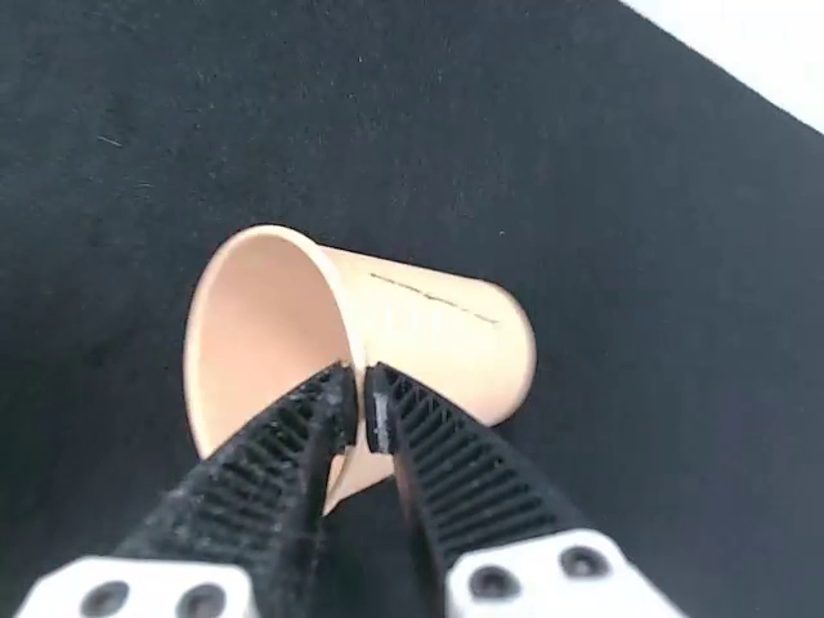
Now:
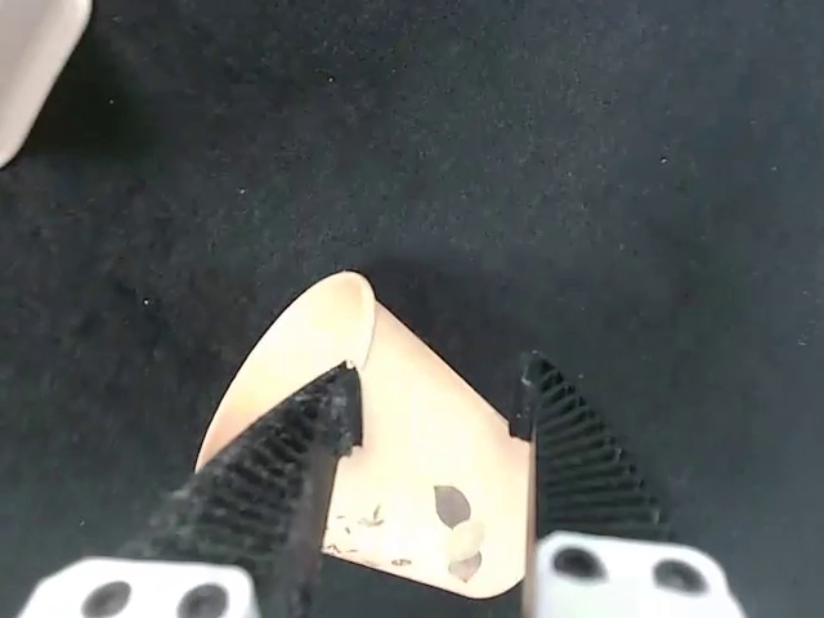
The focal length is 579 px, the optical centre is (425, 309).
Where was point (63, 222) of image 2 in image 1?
out of view
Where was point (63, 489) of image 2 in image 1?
out of view
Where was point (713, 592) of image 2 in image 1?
on the gripper
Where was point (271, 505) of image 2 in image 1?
on the gripper
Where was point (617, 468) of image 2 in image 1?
on the gripper
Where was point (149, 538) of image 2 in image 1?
on the gripper
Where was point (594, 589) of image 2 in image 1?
on the gripper
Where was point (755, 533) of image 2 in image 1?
out of view
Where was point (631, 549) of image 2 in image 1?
on the gripper
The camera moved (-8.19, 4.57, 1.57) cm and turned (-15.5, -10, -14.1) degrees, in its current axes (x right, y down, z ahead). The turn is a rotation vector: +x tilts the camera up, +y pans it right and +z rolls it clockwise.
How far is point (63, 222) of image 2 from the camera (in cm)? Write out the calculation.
Same point in image 1: out of view, so can't triangulate
Depth by eye ≈ 17.3 cm
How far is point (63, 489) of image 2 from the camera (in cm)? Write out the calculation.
Same point in image 1: out of view, so can't triangulate
Depth by eye ≈ 18.8 cm
